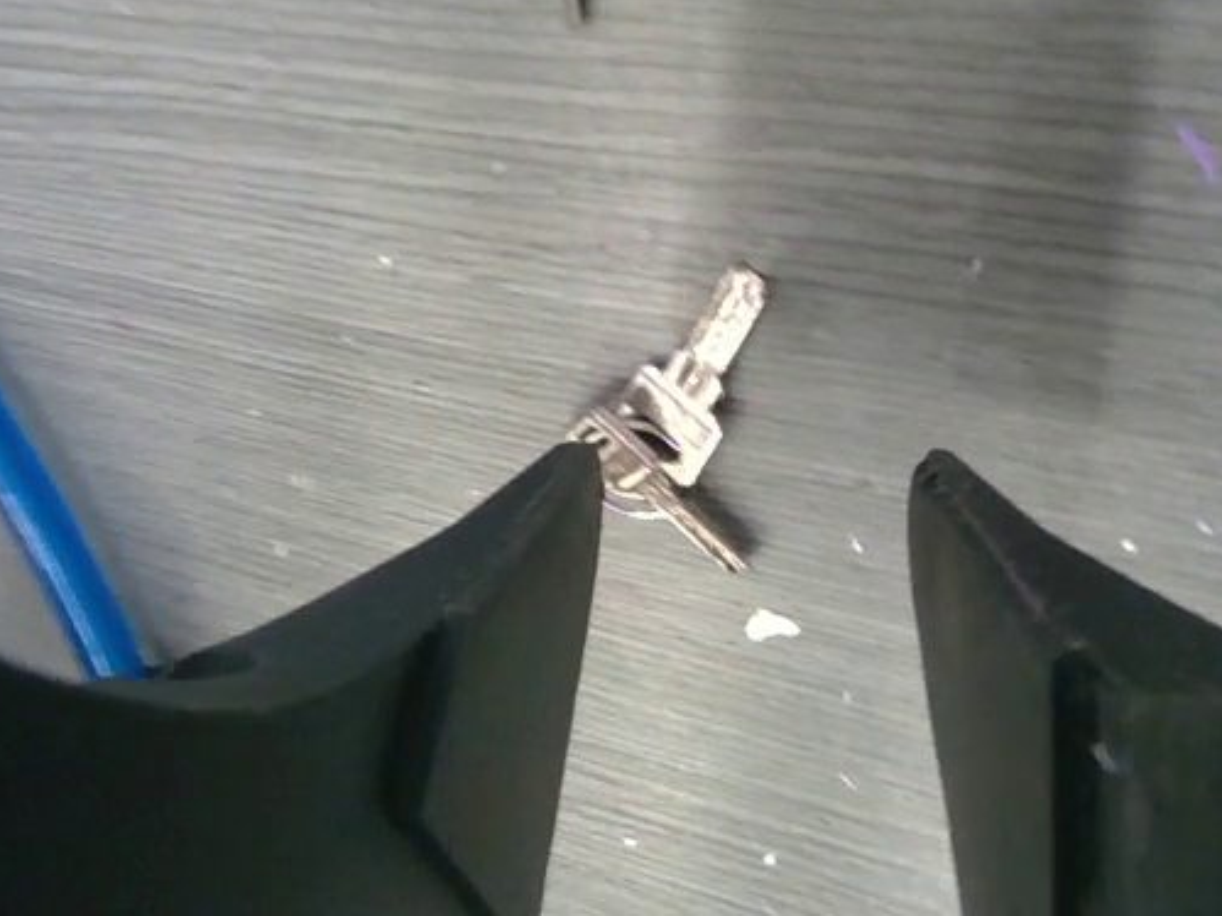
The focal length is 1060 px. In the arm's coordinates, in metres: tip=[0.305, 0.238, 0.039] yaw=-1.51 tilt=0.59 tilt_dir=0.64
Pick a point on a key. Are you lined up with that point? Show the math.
Key: pixel (686, 415)
Where the gripper would land: (807, 391)
Offset right in the picture ≈ -0.020 m
Offset up in the picture ≈ -0.007 m
Picture right, in the arm's axes = (cos(yaw), sin(yaw)) = (cos(-1.51), sin(-1.51)) = (0.061, -0.998)
Picture up, in the arm's axes = (-sin(yaw), cos(yaw)) = (0.998, 0.061)
Move = offset right · picture right + offset up · picture up = -0.020 · (0.061, -0.998) + (-0.007) · (0.998, 0.061) = (-0.008, 0.020) m
Target = tip + move = (0.305, 0.238) + (-0.008, 0.020) = (0.297, 0.258) m
Length of the move = √((-0.008)² + 0.020²) = 0.022 m
Lined up (within 0.02 m)? 0.022 ≥ 0.02, so no
